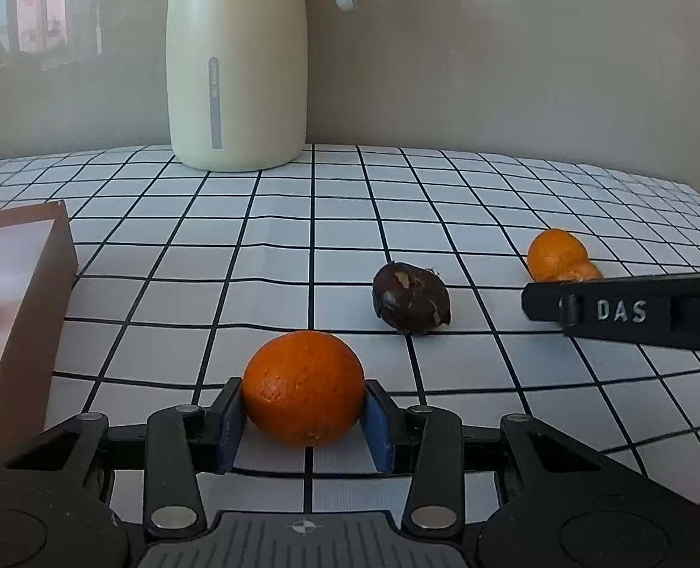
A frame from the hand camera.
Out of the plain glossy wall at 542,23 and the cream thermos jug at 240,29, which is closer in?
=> The cream thermos jug.
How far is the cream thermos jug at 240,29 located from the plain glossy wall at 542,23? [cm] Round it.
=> Approx. 35 centimeters.
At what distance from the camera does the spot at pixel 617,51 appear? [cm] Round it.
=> Approx. 43 centimeters.
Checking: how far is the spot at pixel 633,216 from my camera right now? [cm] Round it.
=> Approx. 38 centimeters.
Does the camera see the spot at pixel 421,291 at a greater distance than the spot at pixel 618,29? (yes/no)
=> No.
